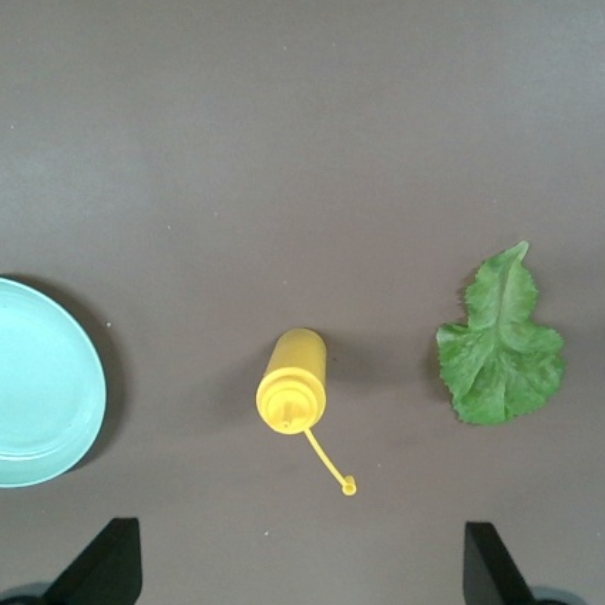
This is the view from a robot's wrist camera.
**If a crop mistakenly cut the green lettuce leaf out of the photo, which half was removed, right or left?**
right

**If the arms must not cross, with one working from the image's left and the other from its right, which object goes to the right arm, the yellow squeeze bottle located at <292, 382> or the green lettuce leaf?**
the green lettuce leaf

